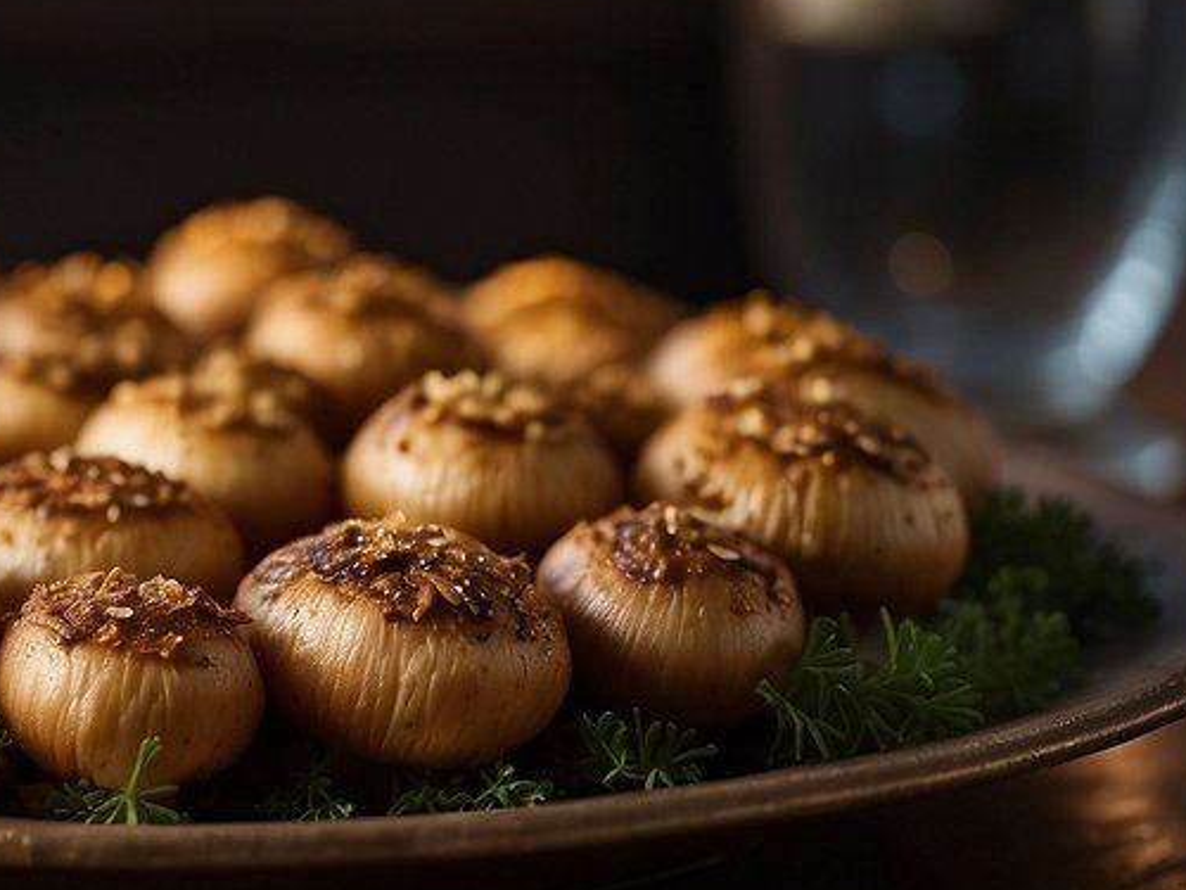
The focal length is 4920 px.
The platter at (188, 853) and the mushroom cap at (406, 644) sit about 0.04m from each other.
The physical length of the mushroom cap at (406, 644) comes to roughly 0.04m.
